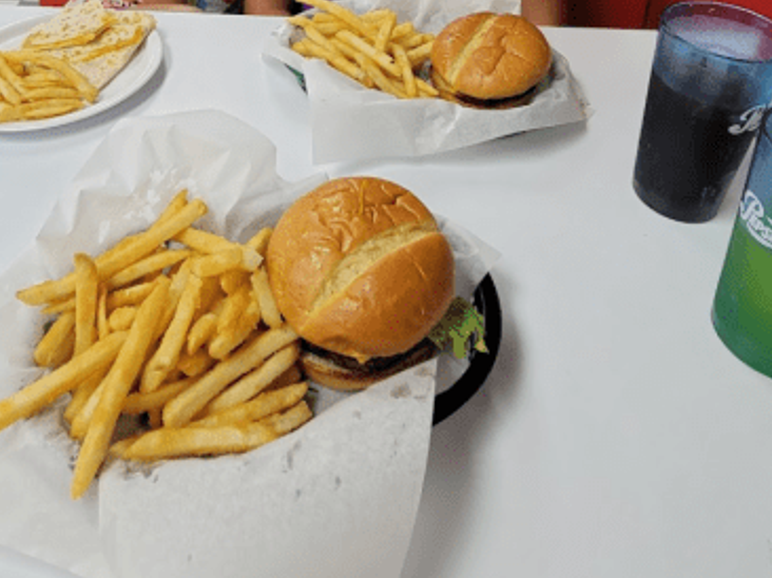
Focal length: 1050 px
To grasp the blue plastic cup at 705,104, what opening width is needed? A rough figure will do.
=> around 8 centimetres
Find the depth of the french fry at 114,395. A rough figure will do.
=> around 57 centimetres
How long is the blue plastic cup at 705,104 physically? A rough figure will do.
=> around 15 centimetres
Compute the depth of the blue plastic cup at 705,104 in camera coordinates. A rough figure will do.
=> around 71 centimetres
